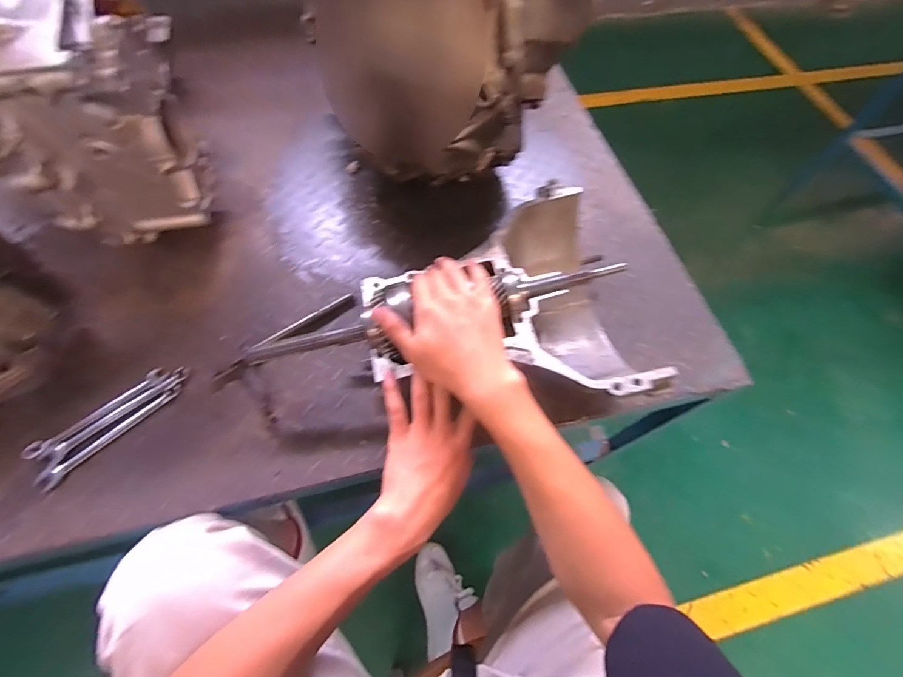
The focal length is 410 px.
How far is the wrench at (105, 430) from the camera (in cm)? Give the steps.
Edges: (34, 482), (184, 368)
True size parallel to the image plane ≈ 22.7 cm
Size in pixels = √((184 - 34)² + (482 - 368)²) = 188 px
Distance = focal length × true size / size in pixels = 410 × 22.7 / 188 = 49.5 cm
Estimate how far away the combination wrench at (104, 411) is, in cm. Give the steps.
Edges: (28, 459), (169, 374)
True size parallel to the image plane ≈ 20.1 cm
Size in pixels = √((169 - 28)² + (459 - 374)²) = 165 px
Distance = focal length × true size / size in pixels = 410 × 20.1 / 165 = 49.9 cm
